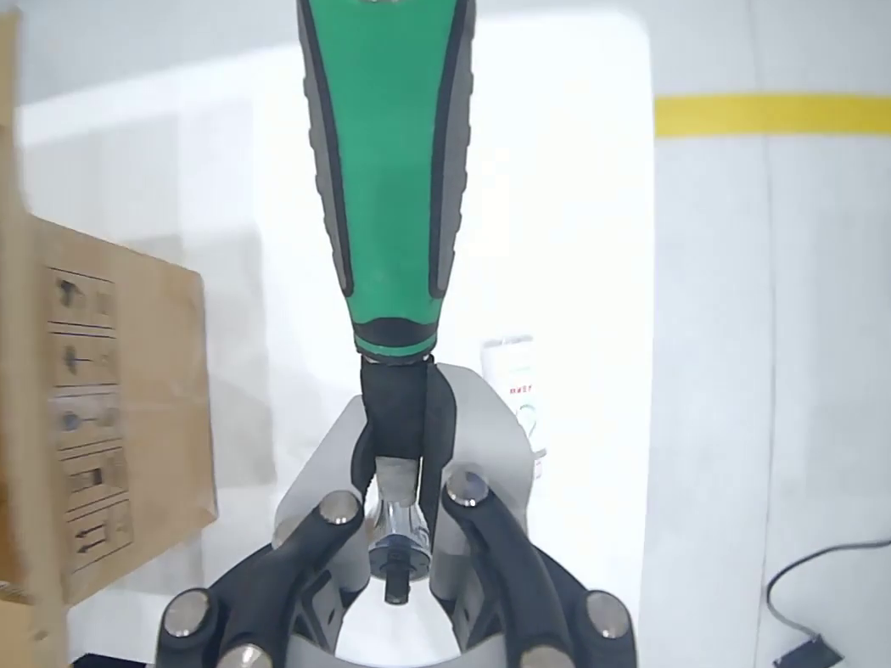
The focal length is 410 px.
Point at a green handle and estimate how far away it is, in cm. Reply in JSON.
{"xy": [383, 28], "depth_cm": 6.0}
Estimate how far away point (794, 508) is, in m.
0.836
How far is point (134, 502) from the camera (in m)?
0.284
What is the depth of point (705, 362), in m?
0.862
